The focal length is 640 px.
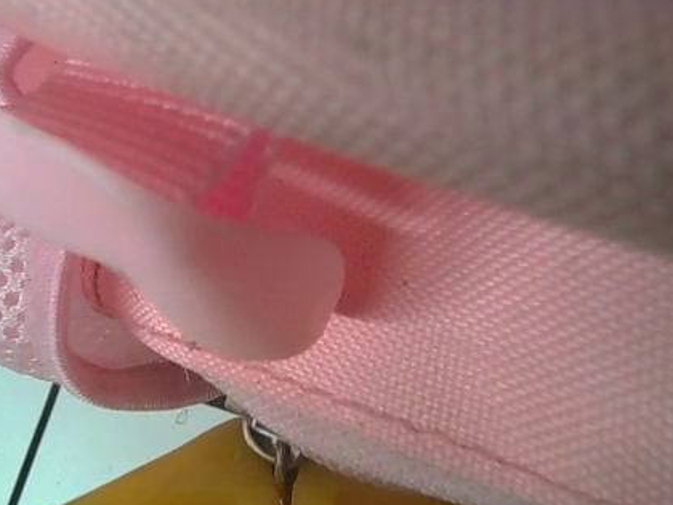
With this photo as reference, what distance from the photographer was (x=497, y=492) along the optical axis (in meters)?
0.06

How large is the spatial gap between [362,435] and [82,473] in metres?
0.11

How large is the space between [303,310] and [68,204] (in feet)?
0.08

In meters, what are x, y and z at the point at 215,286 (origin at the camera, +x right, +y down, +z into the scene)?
(-0.011, 0.003, 0.055)

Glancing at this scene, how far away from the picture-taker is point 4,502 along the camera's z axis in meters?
0.16

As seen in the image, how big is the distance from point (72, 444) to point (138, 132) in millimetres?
127

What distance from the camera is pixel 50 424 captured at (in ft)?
0.54

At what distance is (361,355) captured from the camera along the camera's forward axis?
65mm

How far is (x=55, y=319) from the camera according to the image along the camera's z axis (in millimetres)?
69

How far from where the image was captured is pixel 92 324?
0.07 metres

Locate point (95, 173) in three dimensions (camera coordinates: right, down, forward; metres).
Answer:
(-0.021, -0.007, 0.053)

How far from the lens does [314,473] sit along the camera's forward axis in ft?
0.24

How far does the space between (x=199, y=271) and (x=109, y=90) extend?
0.02 metres

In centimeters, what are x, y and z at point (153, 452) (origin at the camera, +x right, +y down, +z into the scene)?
(-4.2, 4.6, 14.3)

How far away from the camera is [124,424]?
0.15 m

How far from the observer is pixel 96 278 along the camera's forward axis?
69mm
